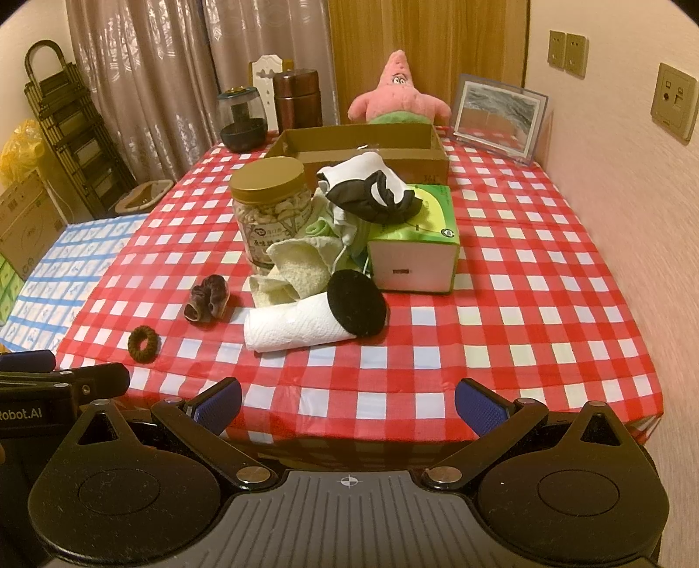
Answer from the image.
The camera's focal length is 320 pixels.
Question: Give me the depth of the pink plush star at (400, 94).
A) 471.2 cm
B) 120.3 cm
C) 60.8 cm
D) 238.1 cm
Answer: C

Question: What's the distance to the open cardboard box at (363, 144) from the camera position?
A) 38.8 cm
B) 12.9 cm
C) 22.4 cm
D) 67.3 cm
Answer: D

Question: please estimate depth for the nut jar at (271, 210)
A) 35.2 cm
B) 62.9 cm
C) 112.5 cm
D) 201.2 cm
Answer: A

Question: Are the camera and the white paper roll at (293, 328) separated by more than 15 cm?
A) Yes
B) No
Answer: A

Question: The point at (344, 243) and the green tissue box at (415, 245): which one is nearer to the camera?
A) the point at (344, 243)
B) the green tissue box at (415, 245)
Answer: B

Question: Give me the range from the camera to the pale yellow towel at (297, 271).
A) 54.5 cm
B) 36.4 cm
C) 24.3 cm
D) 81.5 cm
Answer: B

